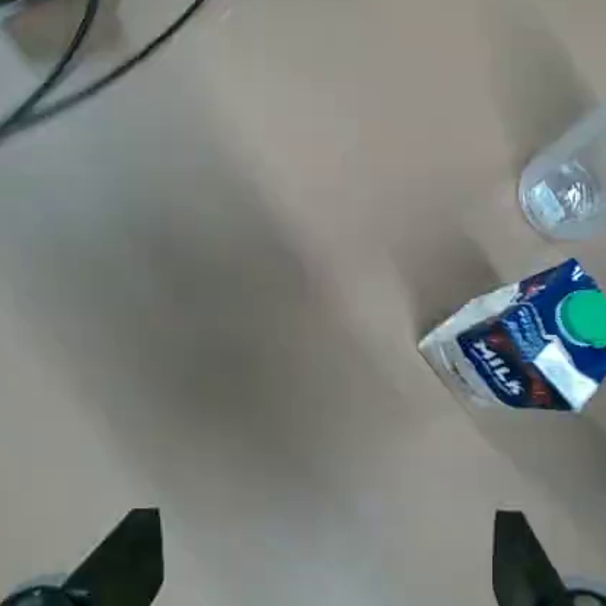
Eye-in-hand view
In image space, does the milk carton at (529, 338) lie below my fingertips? no
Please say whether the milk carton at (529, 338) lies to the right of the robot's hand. yes
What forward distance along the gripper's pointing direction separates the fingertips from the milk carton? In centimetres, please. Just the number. 18.3
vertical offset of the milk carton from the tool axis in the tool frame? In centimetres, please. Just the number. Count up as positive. 2.6
